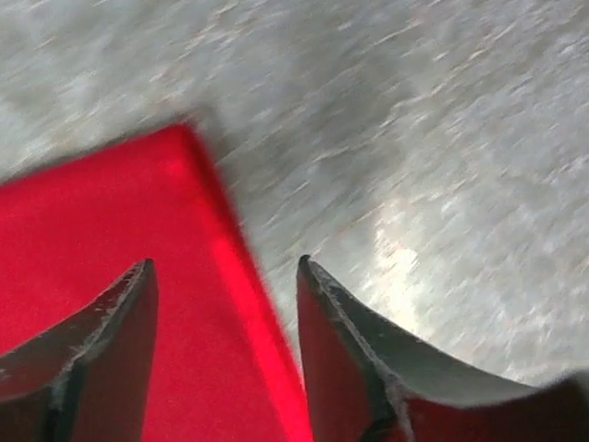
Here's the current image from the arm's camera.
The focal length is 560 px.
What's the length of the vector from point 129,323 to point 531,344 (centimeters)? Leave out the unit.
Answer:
14
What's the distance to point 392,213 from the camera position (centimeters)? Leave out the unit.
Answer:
18
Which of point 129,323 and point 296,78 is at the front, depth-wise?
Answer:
point 129,323
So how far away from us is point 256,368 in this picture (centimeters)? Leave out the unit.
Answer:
20
